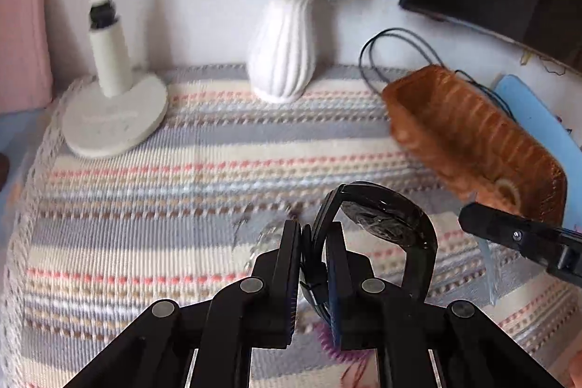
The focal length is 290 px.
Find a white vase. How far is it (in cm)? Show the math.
Location: (280, 64)
Endpoints: (250, 43), (315, 51)
Size in pixels = √((315 - 250)² + (51 - 43)²) = 65 px
Physical size ≈ 8.1 cm
Distance = focal length × physical size / size in pixels = 290 × 8.1 / 65 = 36.1 cm
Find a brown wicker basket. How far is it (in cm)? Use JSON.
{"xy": [484, 156], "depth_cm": 38.2}
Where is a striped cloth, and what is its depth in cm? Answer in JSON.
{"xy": [169, 218], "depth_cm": 25.2}
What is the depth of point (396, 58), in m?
0.510
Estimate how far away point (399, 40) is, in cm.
48.4
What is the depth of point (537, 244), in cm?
10.6
